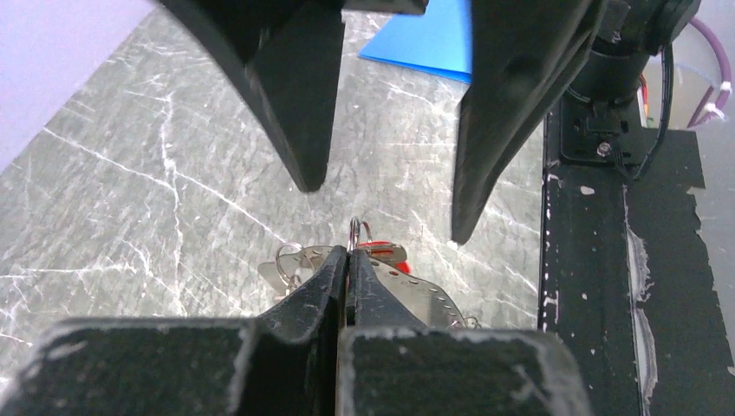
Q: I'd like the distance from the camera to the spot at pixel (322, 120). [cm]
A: 16.0
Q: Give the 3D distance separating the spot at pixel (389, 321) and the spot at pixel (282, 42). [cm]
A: 10.1
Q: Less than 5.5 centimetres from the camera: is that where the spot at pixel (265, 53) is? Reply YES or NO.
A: NO.
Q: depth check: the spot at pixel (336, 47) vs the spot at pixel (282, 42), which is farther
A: spot at pixel (336, 47)
